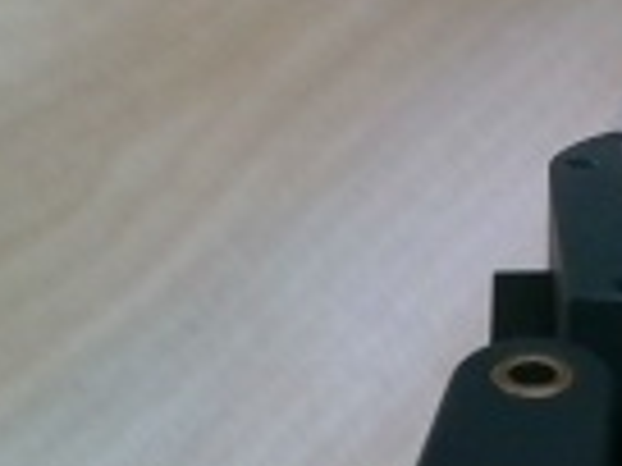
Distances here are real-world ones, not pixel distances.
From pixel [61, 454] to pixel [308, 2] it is 10.2 centimeters.
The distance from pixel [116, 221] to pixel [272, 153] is 3.1 centimeters.
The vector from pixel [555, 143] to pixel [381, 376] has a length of 6.2 centimeters.
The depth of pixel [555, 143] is 19.9 centimeters.
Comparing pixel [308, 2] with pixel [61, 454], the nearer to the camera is pixel [61, 454].
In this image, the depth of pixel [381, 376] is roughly 17.5 centimeters.
